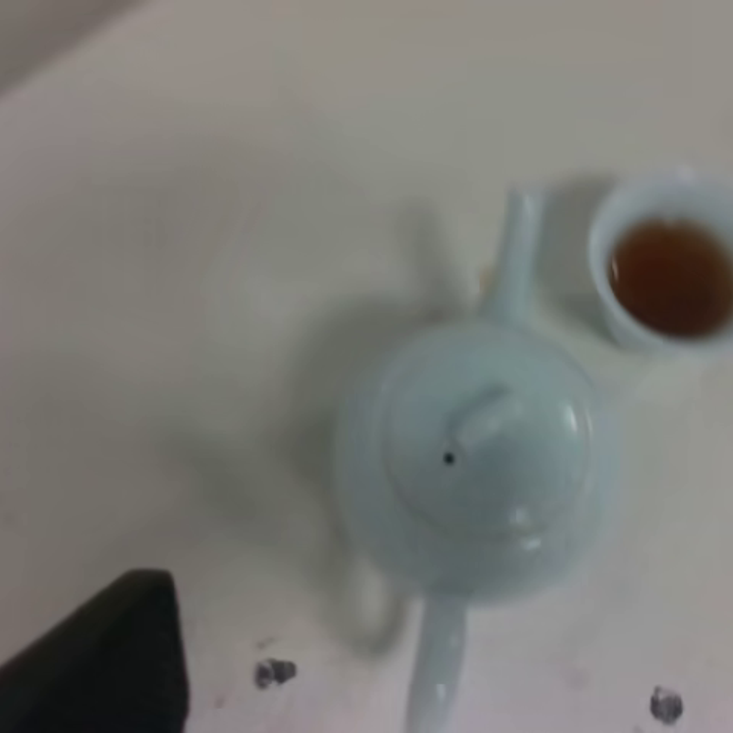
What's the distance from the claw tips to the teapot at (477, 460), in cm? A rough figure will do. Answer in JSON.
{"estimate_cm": 8}
